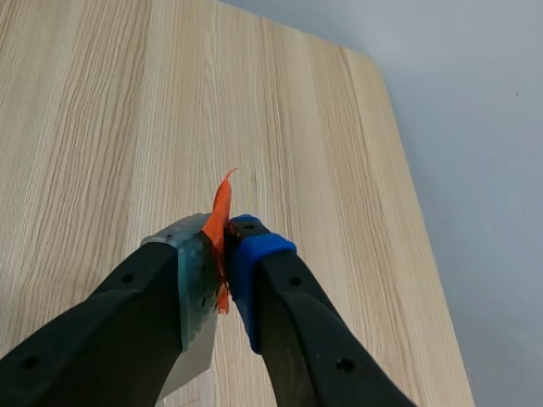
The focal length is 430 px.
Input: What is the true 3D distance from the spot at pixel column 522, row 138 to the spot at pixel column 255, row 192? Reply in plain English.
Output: The spot at pixel column 522, row 138 and the spot at pixel column 255, row 192 are 50 centimetres apart.
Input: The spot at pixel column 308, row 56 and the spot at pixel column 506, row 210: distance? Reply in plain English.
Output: The Euclidean distance from the spot at pixel column 308, row 56 to the spot at pixel column 506, row 210 measures 47 centimetres.
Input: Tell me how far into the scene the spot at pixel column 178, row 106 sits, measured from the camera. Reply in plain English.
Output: The camera depth at the spot at pixel column 178, row 106 is 51 centimetres.
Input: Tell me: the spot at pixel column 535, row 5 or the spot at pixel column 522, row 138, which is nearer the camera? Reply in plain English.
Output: For the spot at pixel column 535, row 5 versus the spot at pixel column 522, row 138, closer to the camera is the spot at pixel column 535, row 5.
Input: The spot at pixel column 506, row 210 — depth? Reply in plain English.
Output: The estimated depth of the spot at pixel column 506, row 210 from the camera is 80 centimetres.
